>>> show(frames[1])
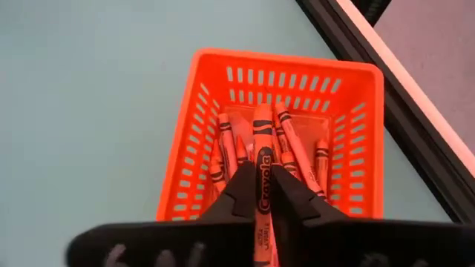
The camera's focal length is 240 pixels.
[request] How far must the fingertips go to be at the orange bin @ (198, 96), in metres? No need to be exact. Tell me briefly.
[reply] Roughly 0.07 m.
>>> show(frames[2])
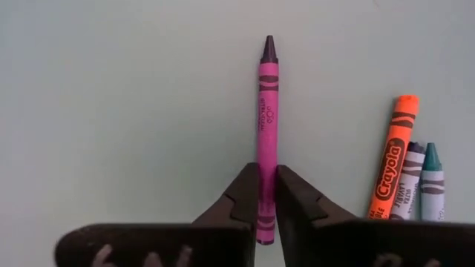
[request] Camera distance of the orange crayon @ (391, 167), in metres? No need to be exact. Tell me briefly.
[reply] 0.11 m from the camera.
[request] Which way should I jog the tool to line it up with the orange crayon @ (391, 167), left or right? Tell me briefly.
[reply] Right for the orange crayon @ (391, 167).
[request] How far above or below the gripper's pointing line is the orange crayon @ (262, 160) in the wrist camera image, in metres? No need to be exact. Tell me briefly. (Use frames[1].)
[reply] Shift 0.01 m up to line up.
